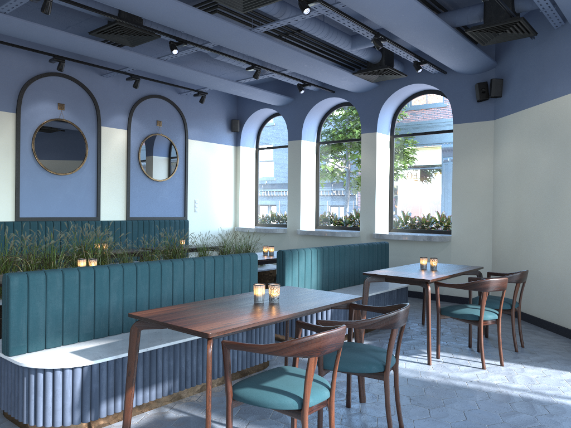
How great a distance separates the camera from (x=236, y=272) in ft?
14.6

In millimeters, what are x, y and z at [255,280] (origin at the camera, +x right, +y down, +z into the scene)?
(-285, 619, 4630)

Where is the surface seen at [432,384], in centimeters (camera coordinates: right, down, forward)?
(116, 134, 390)

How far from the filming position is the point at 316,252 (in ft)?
17.6

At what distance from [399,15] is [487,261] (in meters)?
3.80

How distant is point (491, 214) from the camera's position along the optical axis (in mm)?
7078

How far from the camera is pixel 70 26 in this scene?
694 centimetres

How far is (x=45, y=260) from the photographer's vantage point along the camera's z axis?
5.35 metres

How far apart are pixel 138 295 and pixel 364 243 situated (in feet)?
10.9

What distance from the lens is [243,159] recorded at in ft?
34.1

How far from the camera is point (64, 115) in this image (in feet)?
24.7

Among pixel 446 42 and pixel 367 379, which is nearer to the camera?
pixel 367 379

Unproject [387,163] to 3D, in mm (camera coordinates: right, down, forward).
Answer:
(1775, -876, 8580)

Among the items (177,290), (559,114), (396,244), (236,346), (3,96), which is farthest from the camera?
(396,244)

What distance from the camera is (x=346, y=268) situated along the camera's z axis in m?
5.84

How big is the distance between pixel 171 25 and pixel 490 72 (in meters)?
4.50

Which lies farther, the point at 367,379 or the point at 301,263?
the point at 301,263

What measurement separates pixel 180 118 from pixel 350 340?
22.5 ft

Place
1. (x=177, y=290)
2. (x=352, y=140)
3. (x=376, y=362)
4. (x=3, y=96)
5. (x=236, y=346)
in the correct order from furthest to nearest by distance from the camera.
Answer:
(x=352, y=140)
(x=3, y=96)
(x=177, y=290)
(x=376, y=362)
(x=236, y=346)

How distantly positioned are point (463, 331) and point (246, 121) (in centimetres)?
628

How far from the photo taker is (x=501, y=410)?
3.40 meters

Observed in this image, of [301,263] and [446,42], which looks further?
[446,42]

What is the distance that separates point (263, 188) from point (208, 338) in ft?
26.8
